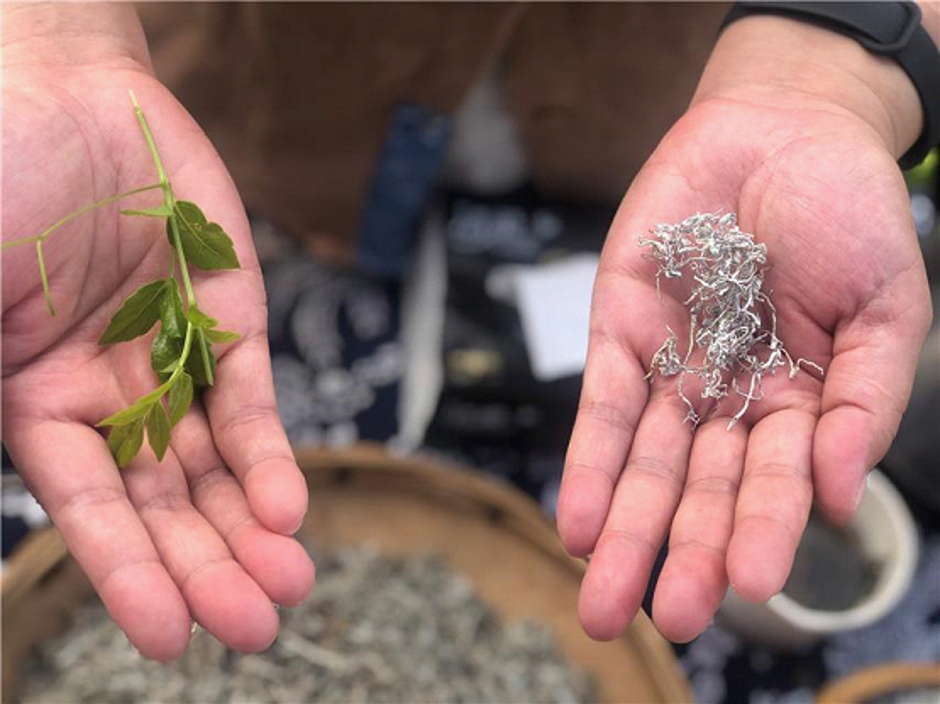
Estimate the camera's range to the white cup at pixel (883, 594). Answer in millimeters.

606 mm

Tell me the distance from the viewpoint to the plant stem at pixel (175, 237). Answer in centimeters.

46.7 cm

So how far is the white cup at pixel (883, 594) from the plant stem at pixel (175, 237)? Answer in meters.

0.319 m

